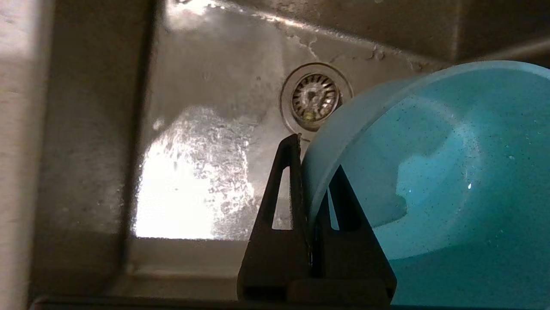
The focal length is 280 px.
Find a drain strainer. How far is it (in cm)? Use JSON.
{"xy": [316, 91], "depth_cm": 40.3}
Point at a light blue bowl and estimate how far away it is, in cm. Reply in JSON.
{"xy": [436, 140], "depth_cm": 14.5}
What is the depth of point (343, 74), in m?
0.409
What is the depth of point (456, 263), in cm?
14.9
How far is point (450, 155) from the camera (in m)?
0.149
